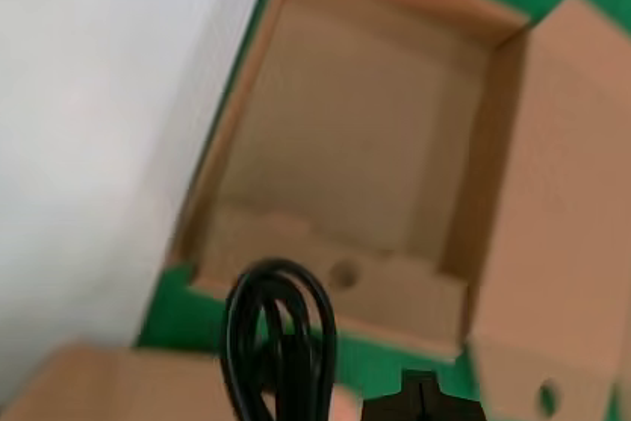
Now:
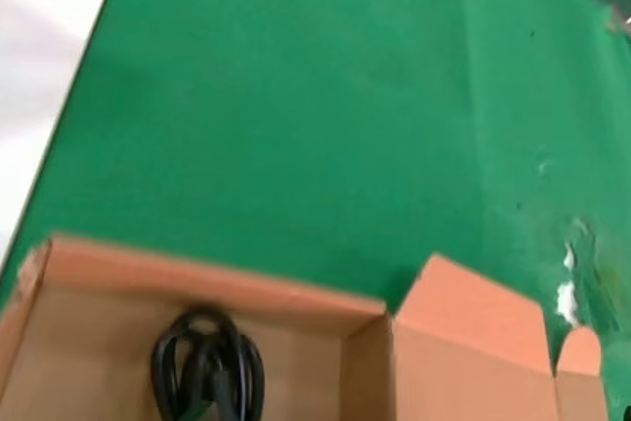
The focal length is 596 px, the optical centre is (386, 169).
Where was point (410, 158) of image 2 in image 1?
out of view
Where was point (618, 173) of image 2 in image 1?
out of view
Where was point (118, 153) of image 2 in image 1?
out of view
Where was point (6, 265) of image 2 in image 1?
out of view
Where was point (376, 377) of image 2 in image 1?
[512, 69]
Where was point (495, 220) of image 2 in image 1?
out of view
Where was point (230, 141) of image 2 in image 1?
out of view
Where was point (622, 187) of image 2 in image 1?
out of view
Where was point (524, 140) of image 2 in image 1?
out of view
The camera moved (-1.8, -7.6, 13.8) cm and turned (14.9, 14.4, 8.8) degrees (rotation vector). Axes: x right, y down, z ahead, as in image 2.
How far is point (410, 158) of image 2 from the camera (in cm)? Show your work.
In image 1: out of view, so can't triangulate
Depth by eye ≈ 46.5 cm
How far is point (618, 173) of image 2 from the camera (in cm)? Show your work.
In image 1: out of view, so can't triangulate
Depth by eye ≈ 60.7 cm
